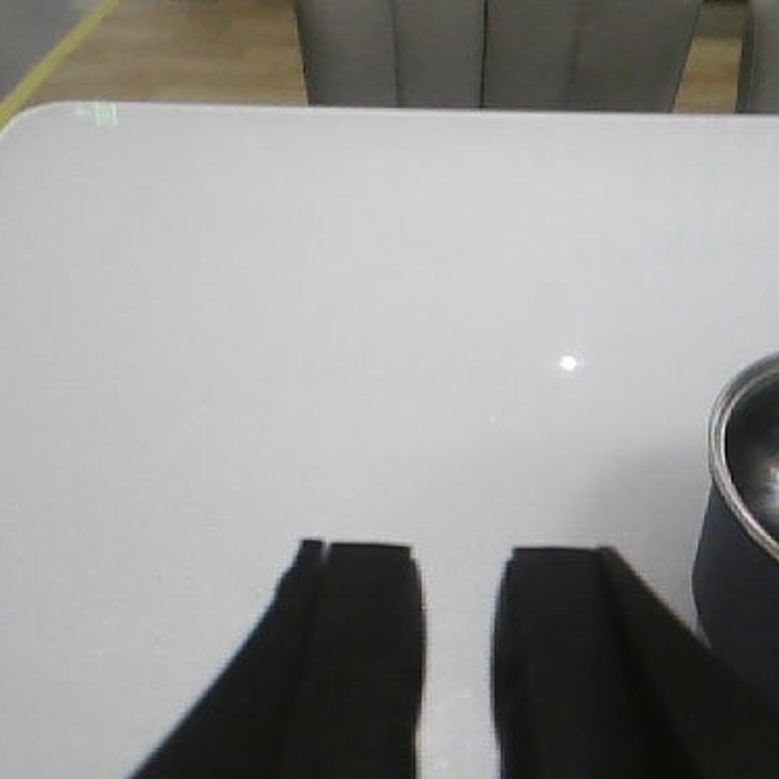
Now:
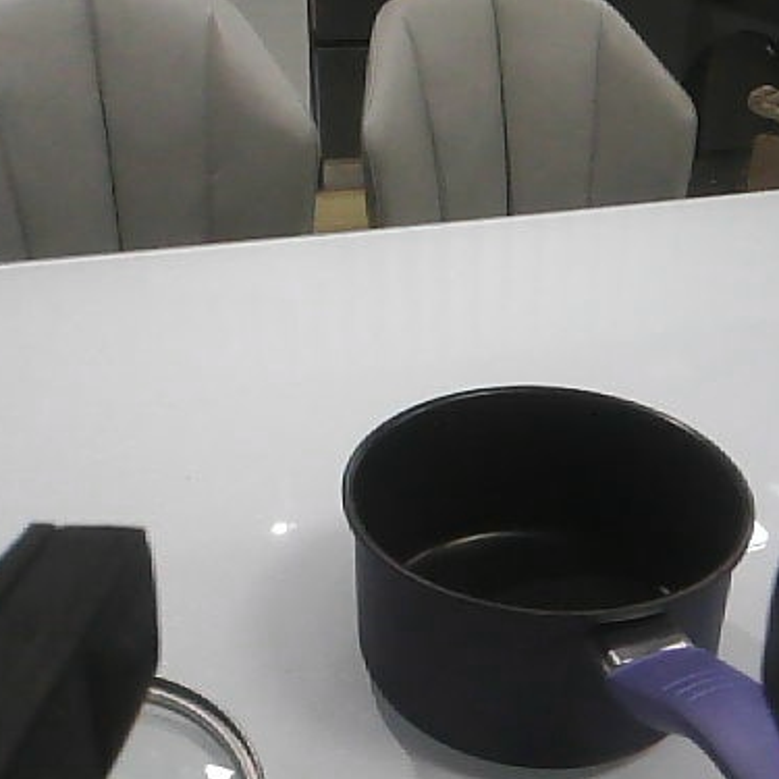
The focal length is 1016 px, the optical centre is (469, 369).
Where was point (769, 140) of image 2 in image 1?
out of view
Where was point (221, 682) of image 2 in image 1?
hidden
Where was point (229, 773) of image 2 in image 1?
hidden
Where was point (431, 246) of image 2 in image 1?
out of view
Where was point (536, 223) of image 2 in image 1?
out of view
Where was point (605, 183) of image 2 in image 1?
out of view
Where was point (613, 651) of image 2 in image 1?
out of view
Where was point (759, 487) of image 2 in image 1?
out of view
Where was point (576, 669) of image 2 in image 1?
out of view
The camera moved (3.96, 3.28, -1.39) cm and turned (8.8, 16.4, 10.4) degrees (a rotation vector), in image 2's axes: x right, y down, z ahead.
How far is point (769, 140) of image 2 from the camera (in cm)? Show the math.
Same point in image 1: out of view, so can't triangulate
Depth by eye ≈ 185.3 cm
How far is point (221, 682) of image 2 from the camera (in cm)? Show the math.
Same point in image 1: hidden, so can't triangulate
Depth by eye ≈ 43.6 cm
